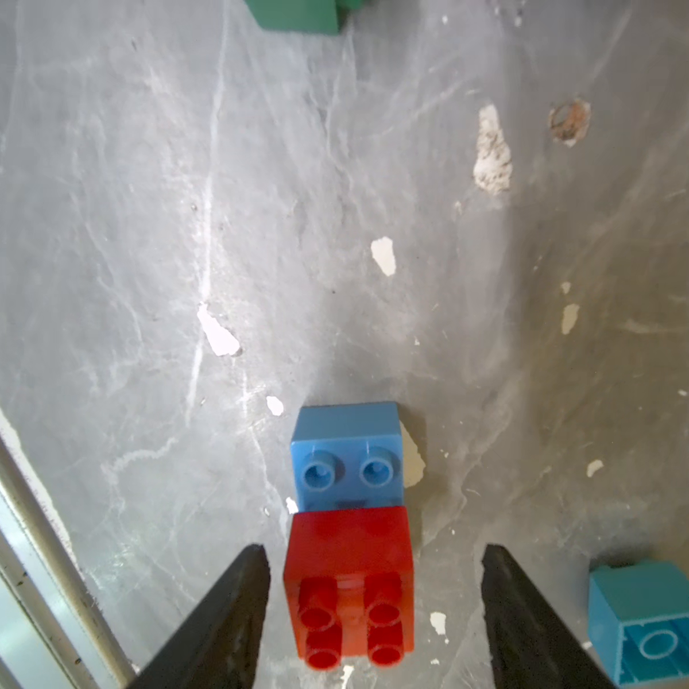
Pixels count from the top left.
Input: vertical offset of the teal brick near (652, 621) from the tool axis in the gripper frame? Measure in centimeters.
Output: down 5.0
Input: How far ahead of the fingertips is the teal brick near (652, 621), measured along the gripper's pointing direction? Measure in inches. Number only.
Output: 0.7
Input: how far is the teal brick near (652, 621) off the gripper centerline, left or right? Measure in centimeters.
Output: right 9.7
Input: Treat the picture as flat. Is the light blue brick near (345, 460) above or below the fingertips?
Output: above
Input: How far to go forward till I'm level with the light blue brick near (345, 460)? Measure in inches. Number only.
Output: 0.9
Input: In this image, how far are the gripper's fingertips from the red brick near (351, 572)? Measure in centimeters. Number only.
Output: 0.5
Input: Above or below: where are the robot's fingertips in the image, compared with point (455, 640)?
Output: above
